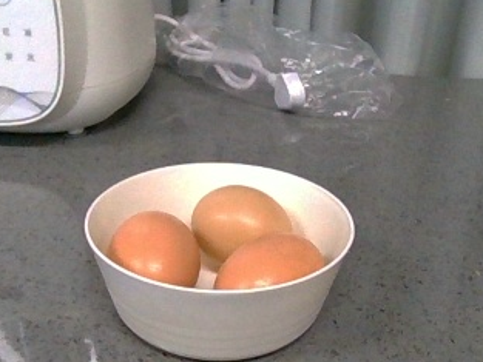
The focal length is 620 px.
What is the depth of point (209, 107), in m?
0.558
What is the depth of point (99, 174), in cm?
42.7
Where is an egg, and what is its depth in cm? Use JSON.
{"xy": [155, 244], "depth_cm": 26.8}
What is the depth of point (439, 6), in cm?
65.4
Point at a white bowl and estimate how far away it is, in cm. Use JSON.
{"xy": [202, 324], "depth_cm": 23.8}
